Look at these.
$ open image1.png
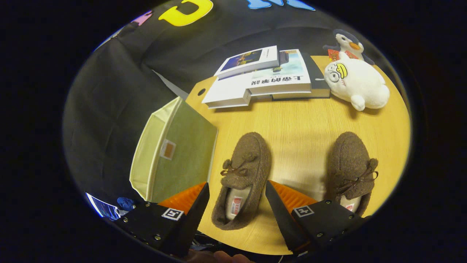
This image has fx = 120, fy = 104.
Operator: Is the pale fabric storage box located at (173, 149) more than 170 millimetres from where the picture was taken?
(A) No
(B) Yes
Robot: B
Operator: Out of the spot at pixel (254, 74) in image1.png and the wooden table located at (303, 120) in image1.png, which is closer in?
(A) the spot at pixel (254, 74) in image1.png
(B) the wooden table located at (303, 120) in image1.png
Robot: B
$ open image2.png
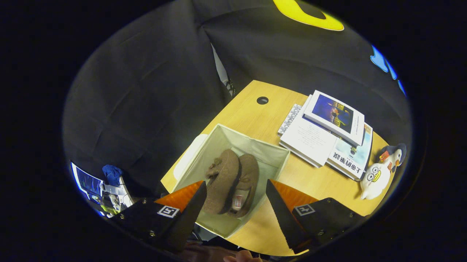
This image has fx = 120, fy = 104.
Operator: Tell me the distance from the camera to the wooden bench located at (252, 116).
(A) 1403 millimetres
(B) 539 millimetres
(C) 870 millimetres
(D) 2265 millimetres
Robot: B
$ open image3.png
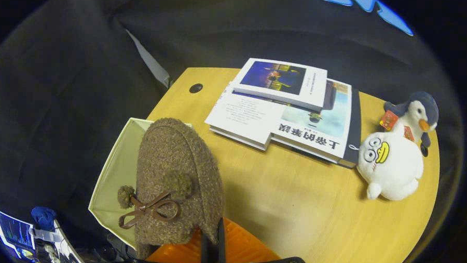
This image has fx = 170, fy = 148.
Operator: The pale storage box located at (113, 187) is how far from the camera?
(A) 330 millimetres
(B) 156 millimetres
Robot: A
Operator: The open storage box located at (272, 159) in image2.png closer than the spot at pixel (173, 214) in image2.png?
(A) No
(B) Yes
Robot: A
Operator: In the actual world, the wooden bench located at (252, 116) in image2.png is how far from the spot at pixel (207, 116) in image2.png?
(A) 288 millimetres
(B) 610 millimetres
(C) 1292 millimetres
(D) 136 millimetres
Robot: B
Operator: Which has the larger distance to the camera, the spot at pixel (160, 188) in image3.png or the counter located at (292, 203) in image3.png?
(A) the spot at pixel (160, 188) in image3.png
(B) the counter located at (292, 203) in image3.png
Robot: B
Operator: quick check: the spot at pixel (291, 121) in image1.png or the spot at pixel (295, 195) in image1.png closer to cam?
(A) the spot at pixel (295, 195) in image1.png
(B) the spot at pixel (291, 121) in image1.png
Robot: A
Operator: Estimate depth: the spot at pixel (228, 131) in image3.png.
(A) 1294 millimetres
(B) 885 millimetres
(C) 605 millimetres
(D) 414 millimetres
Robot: D
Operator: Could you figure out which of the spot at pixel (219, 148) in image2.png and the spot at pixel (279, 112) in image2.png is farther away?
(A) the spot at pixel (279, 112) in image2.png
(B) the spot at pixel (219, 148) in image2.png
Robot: A
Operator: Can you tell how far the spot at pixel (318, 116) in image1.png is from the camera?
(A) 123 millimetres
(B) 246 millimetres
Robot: B
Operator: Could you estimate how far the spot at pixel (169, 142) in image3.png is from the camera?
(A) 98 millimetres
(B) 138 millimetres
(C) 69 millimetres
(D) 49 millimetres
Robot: B
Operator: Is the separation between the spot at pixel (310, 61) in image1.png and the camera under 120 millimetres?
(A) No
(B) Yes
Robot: A
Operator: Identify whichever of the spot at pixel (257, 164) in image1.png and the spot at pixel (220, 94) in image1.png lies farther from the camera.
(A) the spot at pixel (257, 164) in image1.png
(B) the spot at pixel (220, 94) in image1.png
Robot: B
